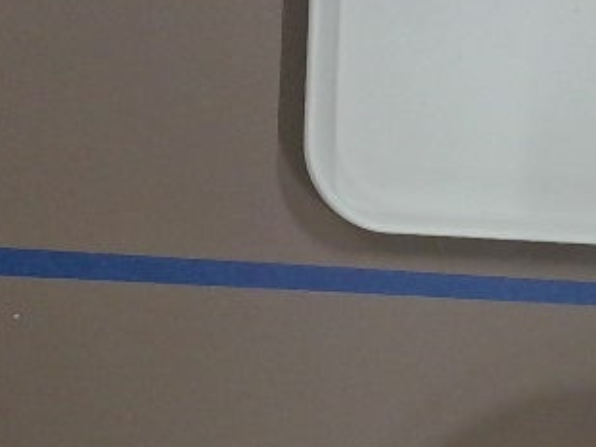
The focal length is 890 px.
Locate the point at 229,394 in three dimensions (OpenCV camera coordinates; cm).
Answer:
(-2.6, 6.5, 33.8)

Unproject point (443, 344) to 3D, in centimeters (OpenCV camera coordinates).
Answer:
(6.0, 5.0, 36.5)

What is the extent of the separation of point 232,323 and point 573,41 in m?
0.192

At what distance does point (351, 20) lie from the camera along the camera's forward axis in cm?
36.1

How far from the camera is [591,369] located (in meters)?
0.384

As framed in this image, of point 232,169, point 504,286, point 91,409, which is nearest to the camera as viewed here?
point 91,409

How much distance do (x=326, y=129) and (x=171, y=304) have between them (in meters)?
0.090

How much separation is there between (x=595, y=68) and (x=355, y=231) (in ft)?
0.433

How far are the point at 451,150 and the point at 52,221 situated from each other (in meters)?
0.161

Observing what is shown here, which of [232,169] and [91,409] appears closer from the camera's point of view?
[91,409]

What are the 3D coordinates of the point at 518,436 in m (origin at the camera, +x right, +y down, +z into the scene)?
(0.093, 0.090, 0.372)

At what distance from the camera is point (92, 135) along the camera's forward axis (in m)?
0.331

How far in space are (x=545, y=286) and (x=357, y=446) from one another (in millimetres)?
106

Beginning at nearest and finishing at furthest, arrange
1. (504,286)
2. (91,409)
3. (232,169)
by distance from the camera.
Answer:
(91,409)
(232,169)
(504,286)

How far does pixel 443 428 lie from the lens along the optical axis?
1.190 ft

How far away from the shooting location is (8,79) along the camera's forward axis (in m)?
0.324

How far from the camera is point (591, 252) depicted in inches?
15.29

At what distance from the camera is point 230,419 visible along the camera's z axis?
13.29 inches

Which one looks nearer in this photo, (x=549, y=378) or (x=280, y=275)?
(x=280, y=275)

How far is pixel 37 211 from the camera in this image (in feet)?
1.060

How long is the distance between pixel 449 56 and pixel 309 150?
7.7 centimetres

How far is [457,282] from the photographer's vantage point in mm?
368

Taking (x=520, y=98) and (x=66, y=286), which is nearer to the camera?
(x=66, y=286)
